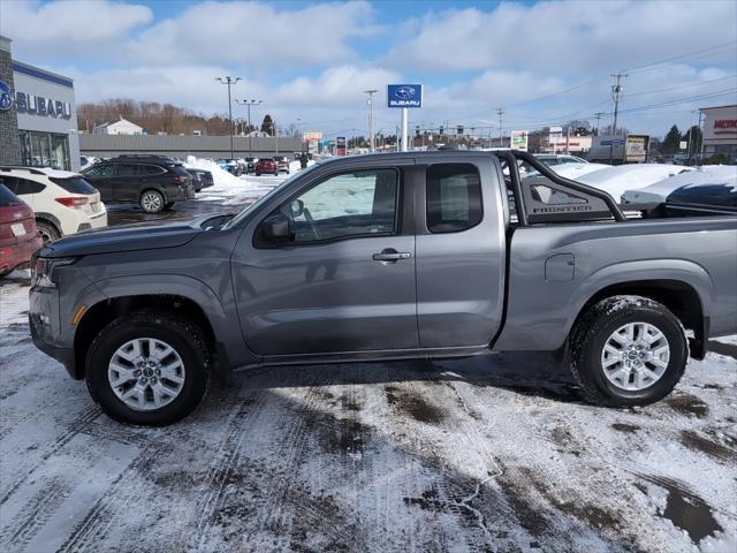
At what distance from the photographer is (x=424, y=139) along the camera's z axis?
61.4 m

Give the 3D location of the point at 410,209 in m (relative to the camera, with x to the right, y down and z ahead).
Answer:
(0.29, -0.46, 4.00)

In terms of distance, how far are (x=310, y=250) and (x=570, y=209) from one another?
209 centimetres

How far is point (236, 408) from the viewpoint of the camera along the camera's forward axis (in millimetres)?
4301

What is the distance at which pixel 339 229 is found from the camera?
411 centimetres

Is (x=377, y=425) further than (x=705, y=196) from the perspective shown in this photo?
No

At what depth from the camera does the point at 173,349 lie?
3.89 meters

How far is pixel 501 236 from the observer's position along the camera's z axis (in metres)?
3.99

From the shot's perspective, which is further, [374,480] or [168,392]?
[168,392]

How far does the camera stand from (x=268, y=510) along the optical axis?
3066mm

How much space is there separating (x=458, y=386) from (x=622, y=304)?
1378mm

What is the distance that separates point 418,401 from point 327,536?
5.43ft

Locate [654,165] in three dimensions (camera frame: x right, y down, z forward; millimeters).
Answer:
(9415, -3656, 19297)

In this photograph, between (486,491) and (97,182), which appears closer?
(486,491)

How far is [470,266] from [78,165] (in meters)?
32.2

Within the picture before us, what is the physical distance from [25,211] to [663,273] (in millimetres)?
7845

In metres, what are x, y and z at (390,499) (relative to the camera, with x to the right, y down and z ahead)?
(0.12, 1.20, 3.15)

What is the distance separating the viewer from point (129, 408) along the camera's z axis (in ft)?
12.9

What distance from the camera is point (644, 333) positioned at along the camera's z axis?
13.5 feet

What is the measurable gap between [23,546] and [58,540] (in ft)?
0.48

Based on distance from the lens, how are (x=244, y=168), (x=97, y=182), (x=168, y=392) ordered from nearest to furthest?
(x=168, y=392) → (x=97, y=182) → (x=244, y=168)

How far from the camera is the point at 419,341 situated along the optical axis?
13.3 ft

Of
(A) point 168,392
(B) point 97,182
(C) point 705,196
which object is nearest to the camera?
(A) point 168,392
